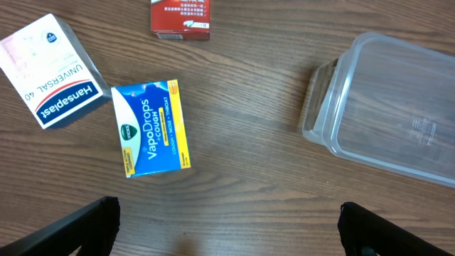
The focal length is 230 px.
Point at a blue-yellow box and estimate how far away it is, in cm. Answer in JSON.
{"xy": [147, 106], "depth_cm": 28.0}
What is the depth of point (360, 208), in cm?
8.4
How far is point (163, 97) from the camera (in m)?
0.283
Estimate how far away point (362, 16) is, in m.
0.334
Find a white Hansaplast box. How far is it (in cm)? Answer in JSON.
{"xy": [46, 64], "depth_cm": 25.9}
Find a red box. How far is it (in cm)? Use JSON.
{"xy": [180, 16], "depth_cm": 27.6}
